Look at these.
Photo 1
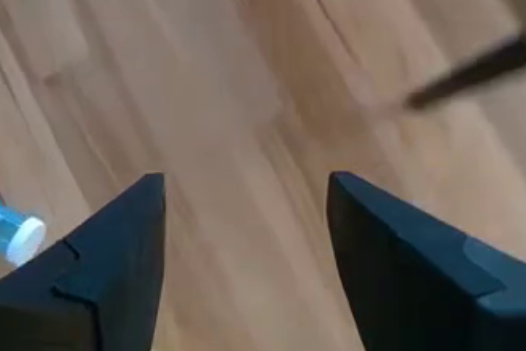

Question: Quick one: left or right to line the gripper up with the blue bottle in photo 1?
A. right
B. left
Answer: B. left

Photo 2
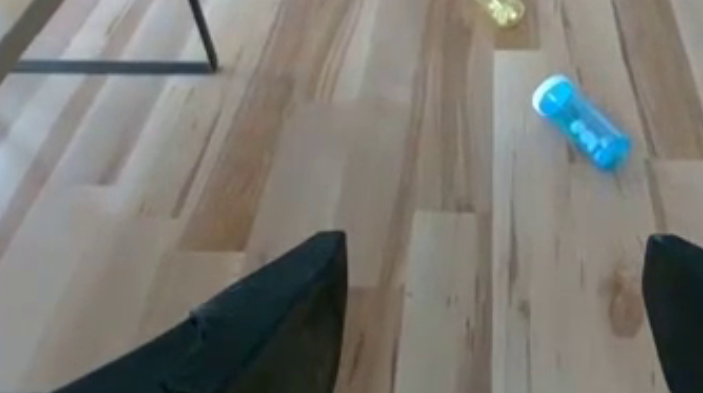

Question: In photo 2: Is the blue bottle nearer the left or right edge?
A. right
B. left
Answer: A. right

